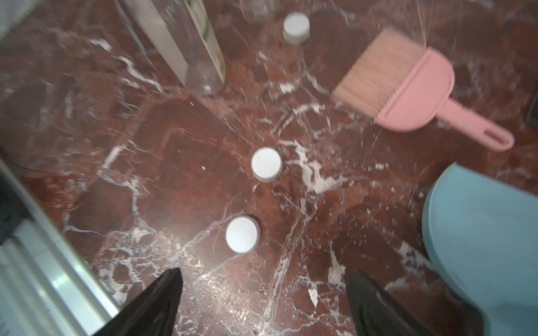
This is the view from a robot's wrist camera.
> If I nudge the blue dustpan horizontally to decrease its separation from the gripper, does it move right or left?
Left
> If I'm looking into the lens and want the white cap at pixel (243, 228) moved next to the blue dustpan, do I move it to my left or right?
Left
